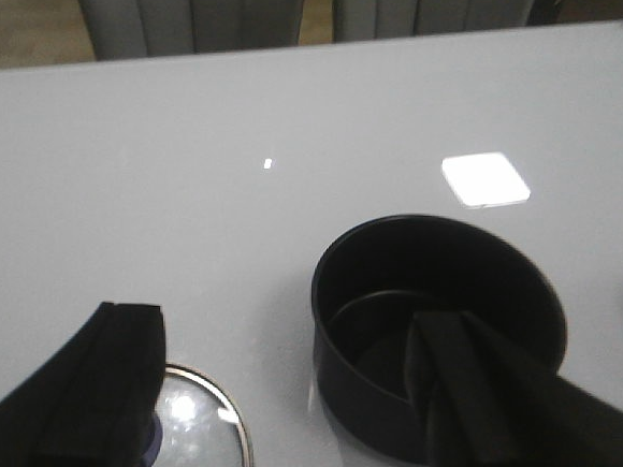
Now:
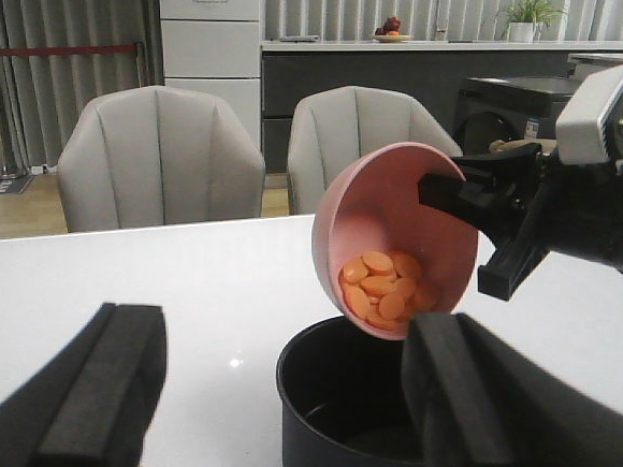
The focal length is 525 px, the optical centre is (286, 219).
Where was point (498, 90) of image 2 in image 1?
out of view
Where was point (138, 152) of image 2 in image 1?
out of view
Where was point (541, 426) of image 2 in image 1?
on the gripper
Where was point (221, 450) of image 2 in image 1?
[256, 342]
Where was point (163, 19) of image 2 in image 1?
out of view
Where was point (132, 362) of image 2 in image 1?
on the gripper
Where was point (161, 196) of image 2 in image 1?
[190, 3]
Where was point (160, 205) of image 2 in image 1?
[189, 14]
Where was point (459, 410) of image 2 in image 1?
on the gripper
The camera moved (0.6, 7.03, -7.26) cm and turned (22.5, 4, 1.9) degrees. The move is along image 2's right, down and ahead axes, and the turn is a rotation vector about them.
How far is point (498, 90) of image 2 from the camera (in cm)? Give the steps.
Same point in image 1: out of view, so can't triangulate
Depth by eye ~ 217.3 cm
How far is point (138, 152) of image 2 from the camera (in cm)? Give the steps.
Same point in image 1: out of view, so can't triangulate
Depth by eye ~ 129.6 cm
